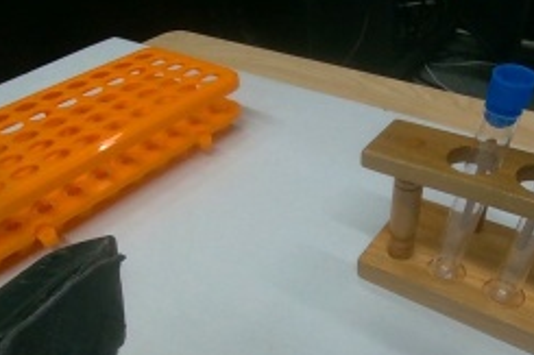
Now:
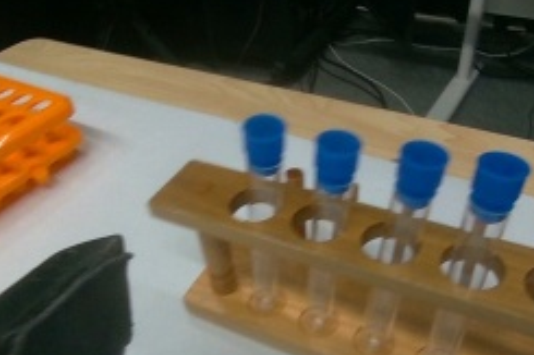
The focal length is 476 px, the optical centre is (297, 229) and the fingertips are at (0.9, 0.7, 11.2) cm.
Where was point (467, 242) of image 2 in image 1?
out of view
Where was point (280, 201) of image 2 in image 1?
[501, 158]
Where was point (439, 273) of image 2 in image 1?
out of view
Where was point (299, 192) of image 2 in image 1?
[518, 153]
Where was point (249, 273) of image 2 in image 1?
[435, 238]
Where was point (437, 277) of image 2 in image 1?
out of view
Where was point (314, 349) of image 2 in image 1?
[501, 319]
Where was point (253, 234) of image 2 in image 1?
[479, 184]
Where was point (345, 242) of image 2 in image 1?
out of view
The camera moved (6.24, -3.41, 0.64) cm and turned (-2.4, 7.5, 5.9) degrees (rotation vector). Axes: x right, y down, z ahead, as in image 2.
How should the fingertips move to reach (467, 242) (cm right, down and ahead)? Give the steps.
Same point in image 1: out of view, so can't triangulate
Estimated depth ≈ 16.9 cm
Right of the camera = (x - centre x) * depth / focal length = (467 - 297) * 16.9 / 476 = 6.0 cm
Down from the camera = (y - centre y) * depth / focal length = (242 - 229) * 16.9 / 476 = 0.5 cm
From the fingertips = (right, down, depth) - fingertips = (6.0, 0.5, 16.9) - (0.9, 0.7, 11.2) = (5.1, -0.2, 5.7) cm
Between the fingers? no
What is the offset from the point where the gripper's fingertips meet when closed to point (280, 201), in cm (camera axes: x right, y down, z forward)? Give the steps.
Same point in image 1: (501, 158)
Lens distortion: small
With the camera's turn undone = (501, 158) rotated by (2.4, -7.5, -5.9) degrees = (423, 124)
Parallax in x = 423 - 280 = 143 px
Pixels from centre = 423 - 297 = 126 px
Depth = (focal length * move right - pixels from centre * move ahead) / parallax = (476 * 6.24 - 126 * 0.64) / 143 = (2970.24 - 80.64) / 143 = 2889.6 / 143 = 20.2 cm
Right of the camera = (x - centre x) * depth / focal length = (280 - 297) * 20.2 / 476 = -0.7 cm
Down from the camera = (y - centre y) * depth / focal length = (201 - 229) * 20.2 / 476 = -1.2 cm
From the fingertips = (right, down, depth) - fingertips = (-0.7, -1.2, 20.2) - (0.9, 0.7, 11.2) = (-1.6, -1.9, 9.0) cm
Between the fingers? no
